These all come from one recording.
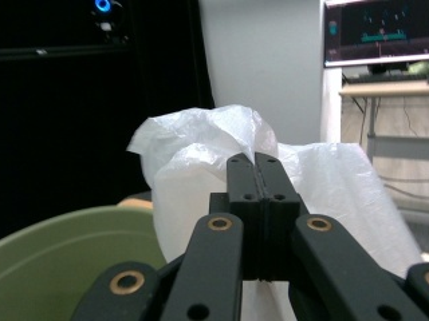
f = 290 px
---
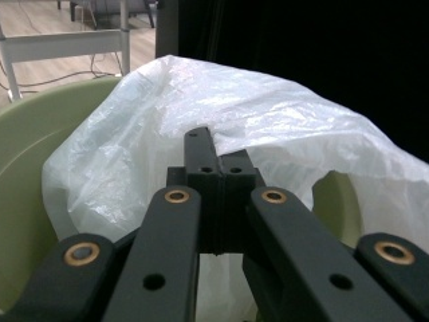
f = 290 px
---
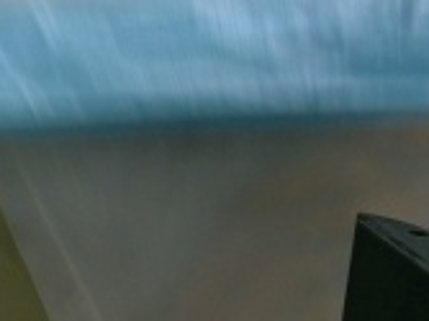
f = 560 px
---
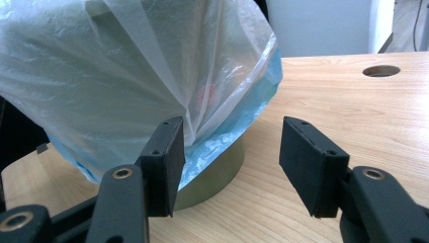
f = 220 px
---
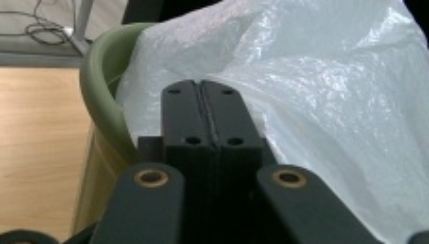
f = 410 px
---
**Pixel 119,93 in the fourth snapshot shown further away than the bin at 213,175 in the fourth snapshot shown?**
No

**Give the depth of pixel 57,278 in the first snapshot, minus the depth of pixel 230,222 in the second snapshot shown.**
0.8 ft

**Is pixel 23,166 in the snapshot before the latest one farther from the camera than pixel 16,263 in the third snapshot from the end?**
Yes

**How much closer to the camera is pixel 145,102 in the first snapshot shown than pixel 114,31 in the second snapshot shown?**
0.9 ft

